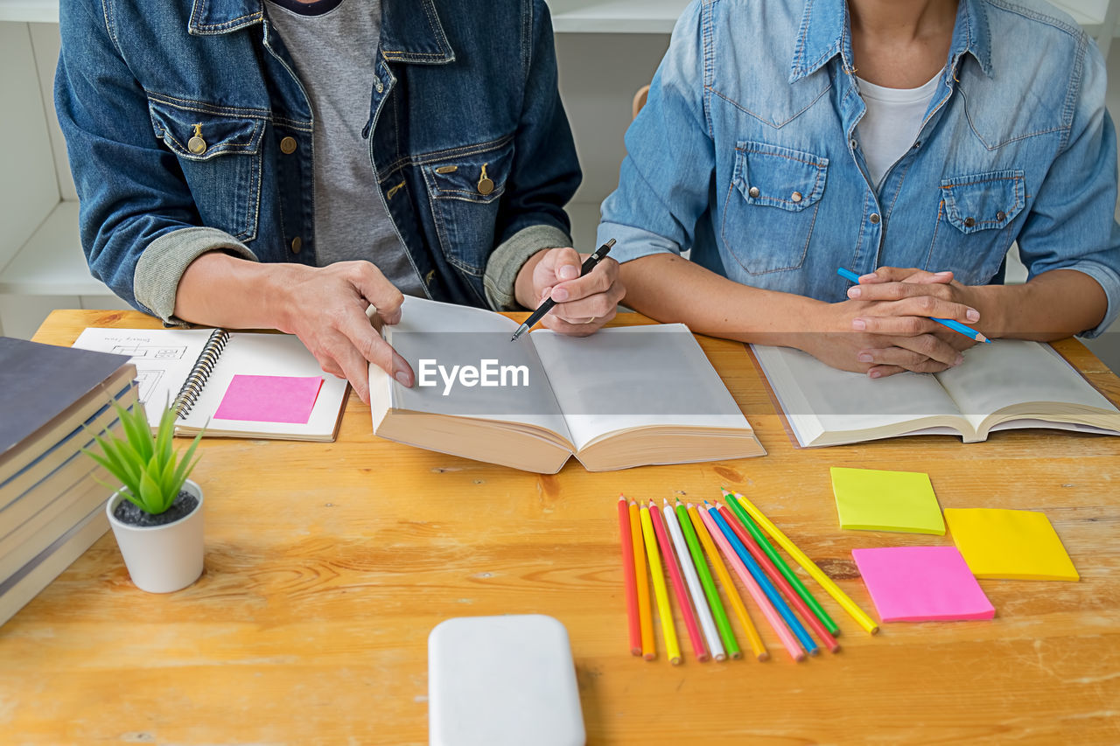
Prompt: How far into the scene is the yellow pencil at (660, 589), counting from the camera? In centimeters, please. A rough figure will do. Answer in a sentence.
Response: I'd say 96 cm.

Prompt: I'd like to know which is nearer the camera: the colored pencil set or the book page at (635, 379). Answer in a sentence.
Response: The nearer one is the colored pencil set.

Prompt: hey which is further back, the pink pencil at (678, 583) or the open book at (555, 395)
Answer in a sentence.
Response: I'd go with the open book.

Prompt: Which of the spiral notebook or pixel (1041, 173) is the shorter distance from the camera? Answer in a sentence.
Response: The spiral notebook is closer.

